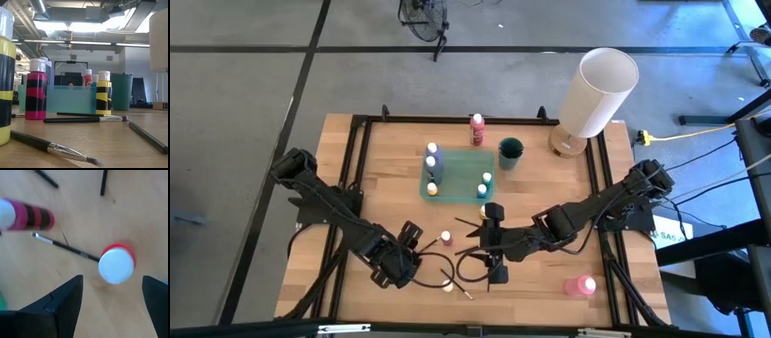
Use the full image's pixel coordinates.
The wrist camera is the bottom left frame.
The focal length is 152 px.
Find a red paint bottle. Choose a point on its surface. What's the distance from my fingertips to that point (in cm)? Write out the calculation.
Where the fingertips would meet: pixel (112, 281), depth ≈ 11.0 cm
Red paint bottle: pixel (116, 264), depth ≈ 11.5 cm
Forward = object depth − fingertip depth = 11.5 − 11.0 = 0.5 cm
Right of the fingertips ≈ 0.4 cm
Down from the fingertips ≈ -1.3 cm
Total distance = √(forward² + right² + down²) = √(0.5² + 0.4² + (-1.3)²) = 1.4 cm
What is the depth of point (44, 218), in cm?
19.4
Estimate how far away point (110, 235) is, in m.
0.211
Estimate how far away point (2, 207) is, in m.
0.132
